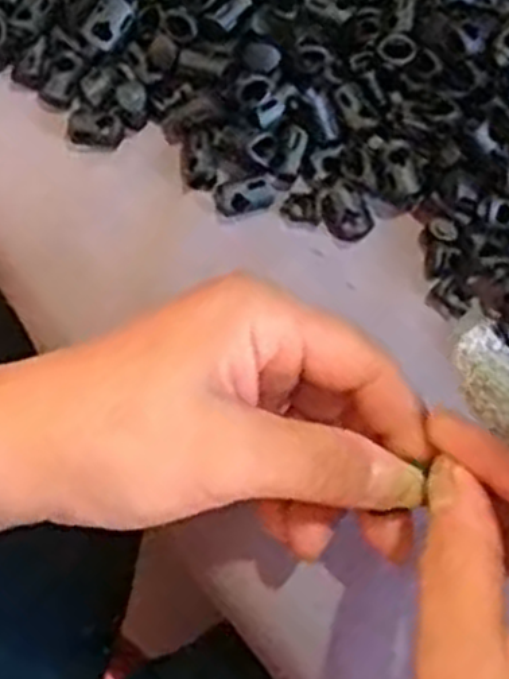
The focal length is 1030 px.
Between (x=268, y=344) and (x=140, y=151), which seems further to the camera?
(x=140, y=151)

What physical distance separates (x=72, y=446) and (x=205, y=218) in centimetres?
12.5

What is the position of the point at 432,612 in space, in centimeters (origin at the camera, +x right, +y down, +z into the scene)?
(4.4, 6.6, 26.5)

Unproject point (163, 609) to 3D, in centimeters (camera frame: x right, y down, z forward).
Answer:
(-4.4, 12.9, 51.8)

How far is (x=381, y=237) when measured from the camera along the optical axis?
0.38 metres

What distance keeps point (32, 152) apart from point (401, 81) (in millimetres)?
141

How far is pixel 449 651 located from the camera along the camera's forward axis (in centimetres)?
25.7

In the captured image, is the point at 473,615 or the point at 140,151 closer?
the point at 473,615

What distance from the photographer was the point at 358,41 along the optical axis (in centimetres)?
37.2

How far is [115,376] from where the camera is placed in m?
0.28

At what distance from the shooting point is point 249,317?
0.952 feet

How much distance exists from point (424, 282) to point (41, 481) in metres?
0.16

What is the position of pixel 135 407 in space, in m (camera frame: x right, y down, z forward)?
(-0.032, 0.018, 0.276)

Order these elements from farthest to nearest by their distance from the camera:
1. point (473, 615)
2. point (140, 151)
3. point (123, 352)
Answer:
point (140, 151) > point (123, 352) > point (473, 615)

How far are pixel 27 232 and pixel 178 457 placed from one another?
0.475 feet

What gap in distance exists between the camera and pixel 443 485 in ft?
0.94

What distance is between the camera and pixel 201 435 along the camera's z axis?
27.4 centimetres

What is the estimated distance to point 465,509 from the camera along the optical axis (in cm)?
28.0

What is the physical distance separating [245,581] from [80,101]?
0.586 feet

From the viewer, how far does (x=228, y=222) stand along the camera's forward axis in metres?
0.37

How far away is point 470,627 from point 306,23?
0.723 feet

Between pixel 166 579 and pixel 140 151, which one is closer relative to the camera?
pixel 140 151

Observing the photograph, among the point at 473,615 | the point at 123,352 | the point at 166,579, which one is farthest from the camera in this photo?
the point at 166,579
